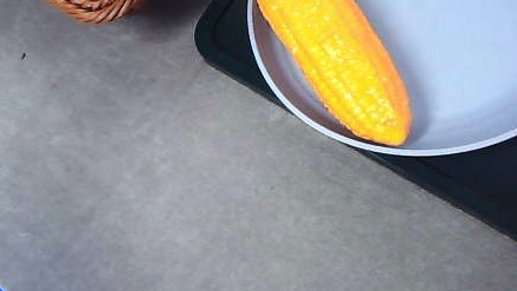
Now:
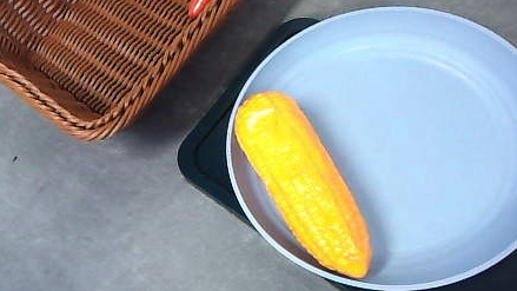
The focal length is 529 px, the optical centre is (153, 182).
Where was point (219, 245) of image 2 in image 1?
[244, 127]
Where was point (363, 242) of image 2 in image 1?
[402, 106]
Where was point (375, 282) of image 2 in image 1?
[415, 148]
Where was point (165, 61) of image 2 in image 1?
out of view
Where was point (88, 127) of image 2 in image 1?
[95, 8]
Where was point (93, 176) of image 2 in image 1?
[106, 66]
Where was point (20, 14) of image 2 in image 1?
out of view
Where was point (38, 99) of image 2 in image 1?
out of view
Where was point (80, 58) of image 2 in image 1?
out of view
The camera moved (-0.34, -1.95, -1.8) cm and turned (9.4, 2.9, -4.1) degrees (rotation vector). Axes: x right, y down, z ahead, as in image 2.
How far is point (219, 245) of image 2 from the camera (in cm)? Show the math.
Match in image 1: (244, 127)
Lens distortion: small
Corrected for the turn = (244, 127) rotated by (-9.4, -2.9, 4.1) degrees = (217, 220)
Disparity in y = 220 - 245 = -25 px
Pixels from centre = 220 - 182 = 38 px
Depth = (focal length · move down - pixels from centre · move ahead) / disparity = (529 · (-1.95) - 38 · (-1.8)) / (-25) = (-1031.55 - (-68.4)) / (-25) = -963.15 / (-25) = 38.5 cm
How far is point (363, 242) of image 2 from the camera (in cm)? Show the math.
Match in image 1: (402, 106)
Lens distortion: small
Corrected for the turn = (402, 106) rotated by (-9.4, -2.9, 4.1) degrees = (370, 210)
Disparity in y = 210 - 242 = -32 px
Pixels from centre = 210 - 182 = 28 px
Depth = (focal length · move down - pixels from centre · move ahead) / disparity = (529 · (-1.95) - 28 · (-1.8)) / (-32) = (-1031.55 - (-50.4)) / (-32) = -981.15 / (-32) = 30.7 cm
